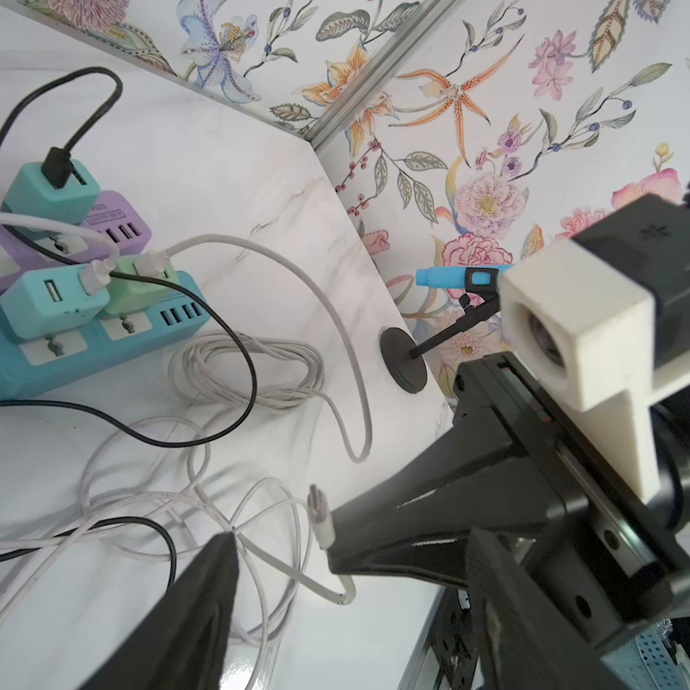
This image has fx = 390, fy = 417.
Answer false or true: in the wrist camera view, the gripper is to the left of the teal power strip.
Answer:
false
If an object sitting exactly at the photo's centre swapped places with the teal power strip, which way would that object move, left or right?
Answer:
left
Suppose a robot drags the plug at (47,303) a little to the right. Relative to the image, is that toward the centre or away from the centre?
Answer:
toward the centre
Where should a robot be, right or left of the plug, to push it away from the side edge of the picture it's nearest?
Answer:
left
